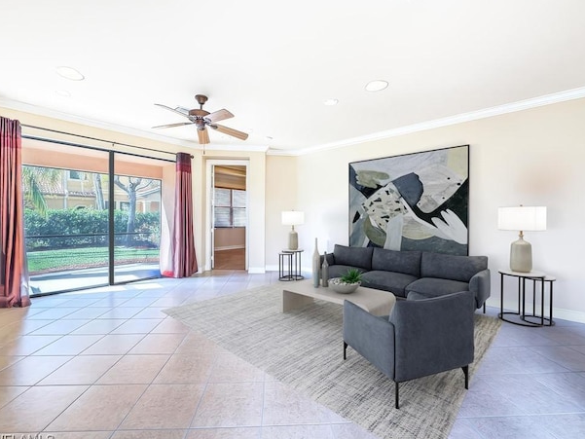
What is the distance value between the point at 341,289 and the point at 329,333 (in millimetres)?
494

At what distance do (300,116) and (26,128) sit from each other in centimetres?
404

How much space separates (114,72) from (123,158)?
8.41 feet

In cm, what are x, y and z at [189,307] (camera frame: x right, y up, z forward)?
(-148, -125, 375)

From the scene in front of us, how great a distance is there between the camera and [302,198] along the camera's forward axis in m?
6.19

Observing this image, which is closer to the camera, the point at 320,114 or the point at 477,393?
the point at 477,393

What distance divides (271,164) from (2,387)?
17.2 feet

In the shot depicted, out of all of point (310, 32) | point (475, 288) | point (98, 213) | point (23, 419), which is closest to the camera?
point (23, 419)

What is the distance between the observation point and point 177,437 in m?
1.53

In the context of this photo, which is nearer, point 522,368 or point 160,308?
point 522,368

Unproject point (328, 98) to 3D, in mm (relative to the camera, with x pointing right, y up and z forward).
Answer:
(470, 1575, 3442)

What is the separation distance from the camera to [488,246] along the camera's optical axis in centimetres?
376

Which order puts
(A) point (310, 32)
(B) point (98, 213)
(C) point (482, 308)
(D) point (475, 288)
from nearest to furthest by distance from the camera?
(A) point (310, 32) < (D) point (475, 288) < (C) point (482, 308) < (B) point (98, 213)

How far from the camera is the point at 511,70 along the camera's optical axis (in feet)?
8.94

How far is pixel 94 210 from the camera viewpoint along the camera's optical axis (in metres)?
4.93

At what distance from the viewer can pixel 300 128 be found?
184 inches

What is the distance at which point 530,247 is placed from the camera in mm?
3163

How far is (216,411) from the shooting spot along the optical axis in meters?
1.74

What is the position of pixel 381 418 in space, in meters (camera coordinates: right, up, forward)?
(0.56, -1.26, 1.67)

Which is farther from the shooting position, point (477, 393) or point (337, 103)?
point (337, 103)

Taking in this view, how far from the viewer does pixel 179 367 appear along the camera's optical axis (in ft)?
7.40

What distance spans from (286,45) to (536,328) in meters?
4.06

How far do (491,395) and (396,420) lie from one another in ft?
2.63
